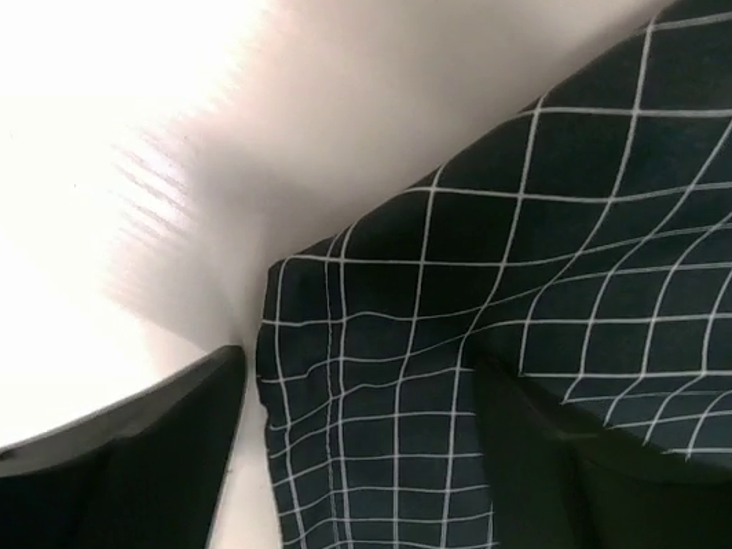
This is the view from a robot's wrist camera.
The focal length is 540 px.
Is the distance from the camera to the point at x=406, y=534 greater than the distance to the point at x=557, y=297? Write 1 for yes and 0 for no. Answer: 1
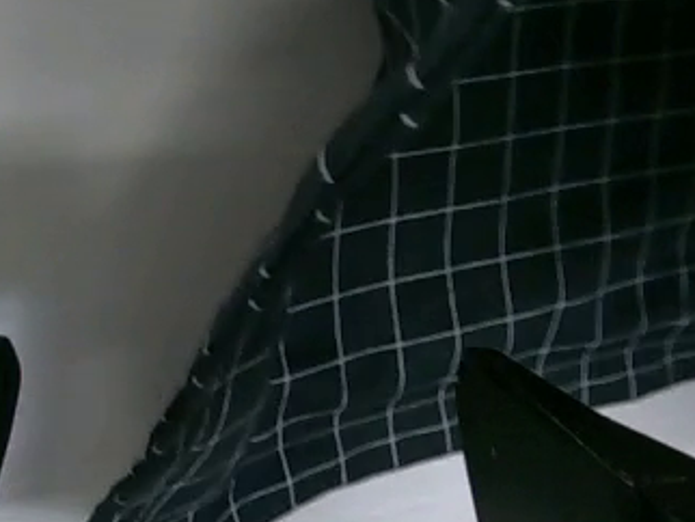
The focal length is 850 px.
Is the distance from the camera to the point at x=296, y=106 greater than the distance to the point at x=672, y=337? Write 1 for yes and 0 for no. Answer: 0
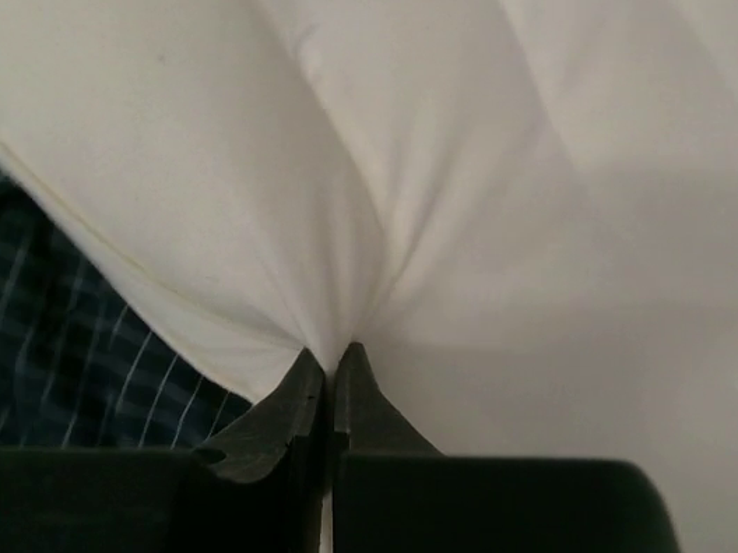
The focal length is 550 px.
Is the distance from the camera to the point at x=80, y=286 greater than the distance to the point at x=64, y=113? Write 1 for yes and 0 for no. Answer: 1
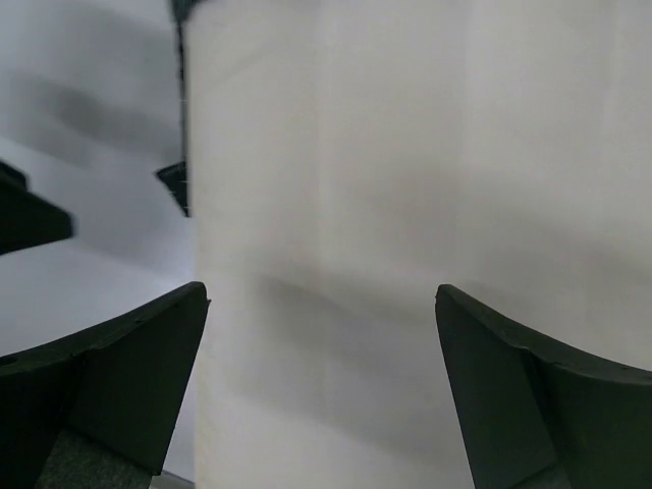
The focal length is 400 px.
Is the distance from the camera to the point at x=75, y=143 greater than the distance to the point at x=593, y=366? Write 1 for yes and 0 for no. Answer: 1
